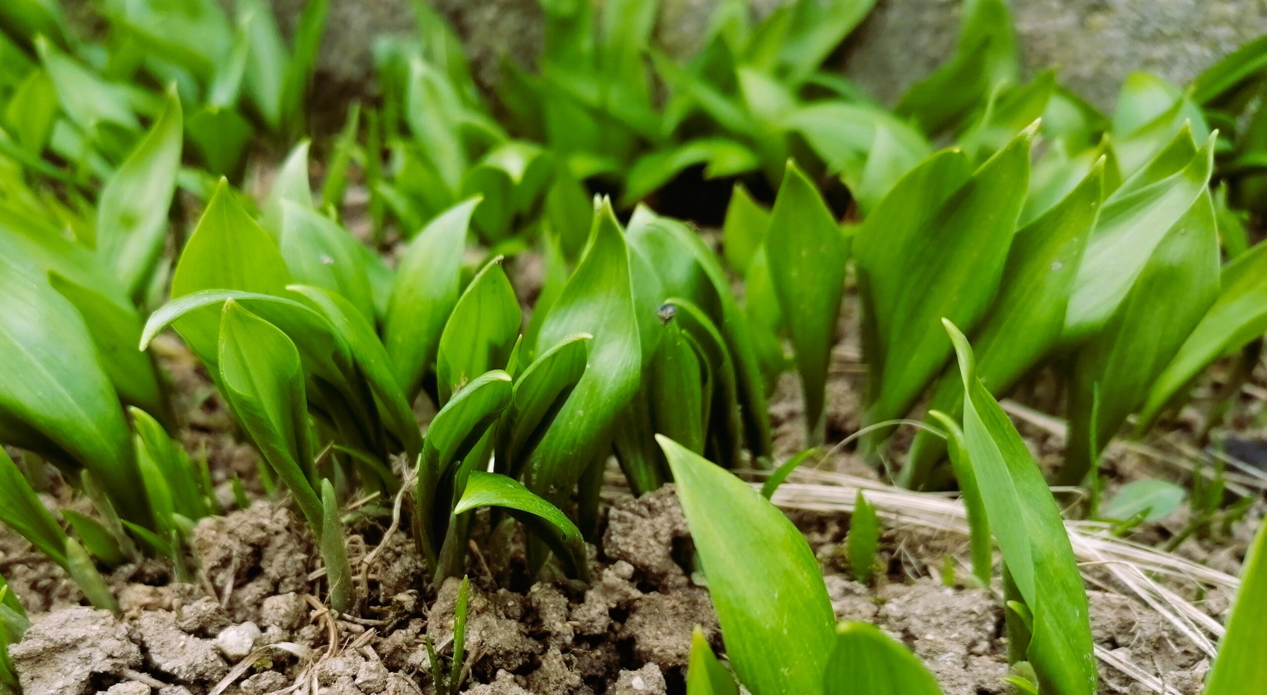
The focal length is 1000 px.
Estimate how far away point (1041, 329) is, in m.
0.319
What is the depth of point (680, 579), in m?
0.323
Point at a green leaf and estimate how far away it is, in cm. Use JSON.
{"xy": [1020, 312], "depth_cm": 32.4}
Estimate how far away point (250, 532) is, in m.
0.320
